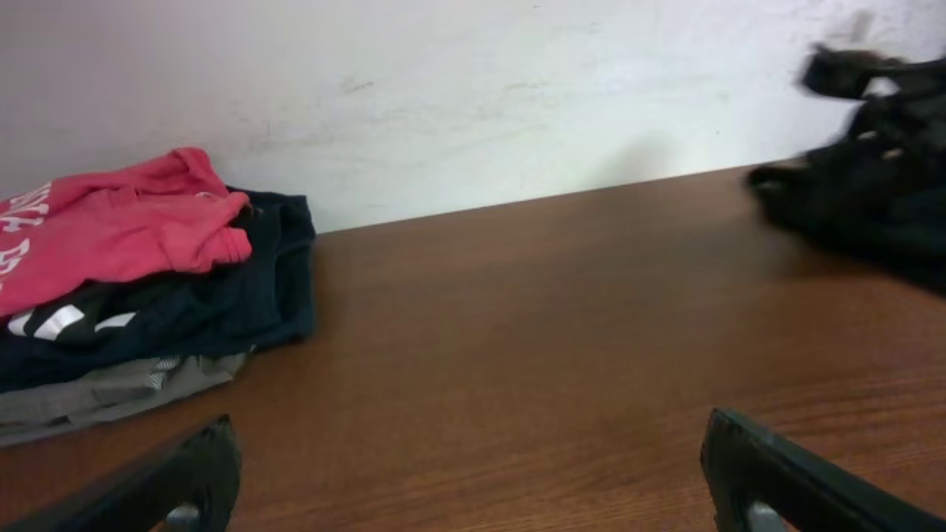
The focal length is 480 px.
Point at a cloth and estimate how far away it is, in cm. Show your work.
Pixel: (136, 386)
Endpoints: (115, 367), (127, 416)
Apparent span = √((127 − 115)² + (416 − 367)²) = 50 px
Physical span ≈ 3.9 cm
Distance = focal length × physical span / apparent span = 480 × 3.9 / 50 = 37.4 cm
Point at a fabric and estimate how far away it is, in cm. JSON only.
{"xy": [116, 226], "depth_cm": 38.0}
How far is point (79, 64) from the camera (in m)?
0.499
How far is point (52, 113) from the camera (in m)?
0.517
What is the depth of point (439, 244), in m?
0.555
